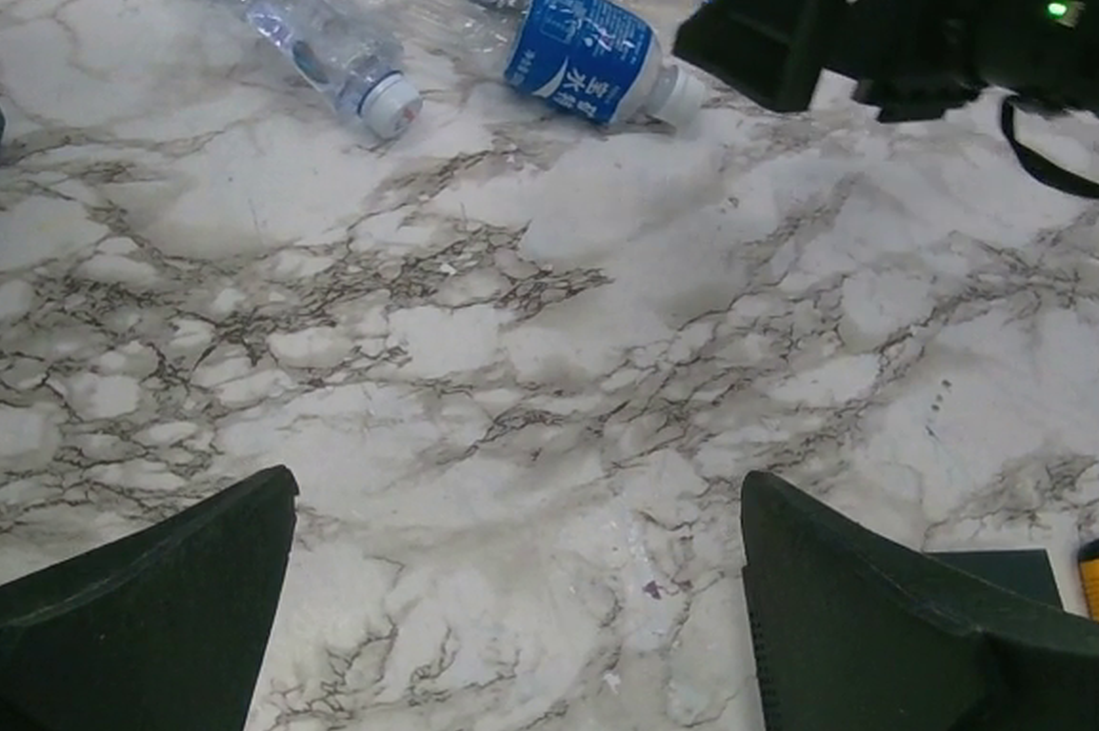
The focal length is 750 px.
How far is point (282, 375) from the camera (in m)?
0.361
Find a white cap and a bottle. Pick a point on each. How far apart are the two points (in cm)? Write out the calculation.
White cap: pixel (389, 107), depth: about 39.9 cm
Bottle: pixel (336, 46), depth: about 39.5 cm
Difference across the image: about 4.2 cm
Depth difference = 39.9 - 39.5 = 0.4 cm
Straight-line distance = sqrt(difference across the image^2 + depth difference^2) = sqrt(4.2^2 + 0.4^2) = 4.2 cm
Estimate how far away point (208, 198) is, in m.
0.390
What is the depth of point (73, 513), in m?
0.318
